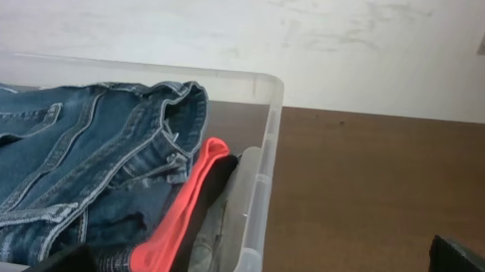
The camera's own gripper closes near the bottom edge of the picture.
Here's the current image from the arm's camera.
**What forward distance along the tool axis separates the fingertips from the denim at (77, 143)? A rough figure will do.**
Still 0.17 m.

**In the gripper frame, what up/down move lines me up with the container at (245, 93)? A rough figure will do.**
The gripper's vertical error to the container at (245, 93), expressed in its own frame, is 0.03 m down.

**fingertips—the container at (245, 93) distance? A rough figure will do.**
Distance is 0.28 m.

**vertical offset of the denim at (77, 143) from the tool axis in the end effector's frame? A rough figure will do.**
In gripper coordinates, the vertical correction needed to align with the denim at (77, 143) is 0.04 m down.

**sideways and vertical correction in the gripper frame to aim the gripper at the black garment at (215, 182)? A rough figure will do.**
The gripper should go 0.03 m left and 0.08 m down.

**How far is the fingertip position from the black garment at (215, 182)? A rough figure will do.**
0.20 m from the fingertips.

